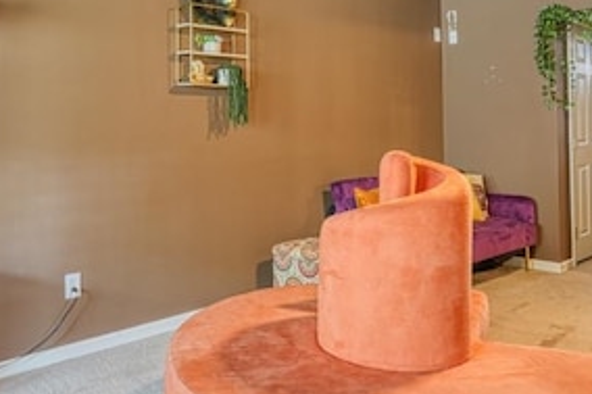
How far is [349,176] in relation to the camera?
4799 millimetres

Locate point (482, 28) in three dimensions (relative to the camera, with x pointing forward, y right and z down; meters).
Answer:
(5.41, 1.66, -1.54)

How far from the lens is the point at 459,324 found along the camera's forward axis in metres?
1.65

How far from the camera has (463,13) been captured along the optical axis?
5.50 m

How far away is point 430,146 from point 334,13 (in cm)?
168

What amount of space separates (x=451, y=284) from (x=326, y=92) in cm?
312

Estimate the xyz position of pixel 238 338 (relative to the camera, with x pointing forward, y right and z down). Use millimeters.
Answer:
(1842, -177, 409)

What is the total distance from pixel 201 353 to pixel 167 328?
2052 mm

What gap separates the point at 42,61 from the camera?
299 cm

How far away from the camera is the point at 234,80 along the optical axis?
12.4 feet

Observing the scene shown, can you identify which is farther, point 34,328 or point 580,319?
point 580,319

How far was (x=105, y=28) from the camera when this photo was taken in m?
3.22

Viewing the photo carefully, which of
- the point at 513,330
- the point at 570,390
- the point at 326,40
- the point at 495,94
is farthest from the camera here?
the point at 495,94

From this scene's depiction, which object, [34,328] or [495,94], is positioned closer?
[34,328]

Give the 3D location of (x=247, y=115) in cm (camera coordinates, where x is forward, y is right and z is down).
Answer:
(397, -34, -55)

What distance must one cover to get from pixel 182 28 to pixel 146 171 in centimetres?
90

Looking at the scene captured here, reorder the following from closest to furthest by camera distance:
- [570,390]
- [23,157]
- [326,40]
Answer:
[570,390], [23,157], [326,40]

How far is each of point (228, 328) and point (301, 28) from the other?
2902 mm

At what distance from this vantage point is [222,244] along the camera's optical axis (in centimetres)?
395

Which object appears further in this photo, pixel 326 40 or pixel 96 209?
pixel 326 40

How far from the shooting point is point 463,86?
18.3 ft

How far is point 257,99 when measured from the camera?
4059 mm

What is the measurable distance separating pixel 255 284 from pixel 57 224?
147 cm
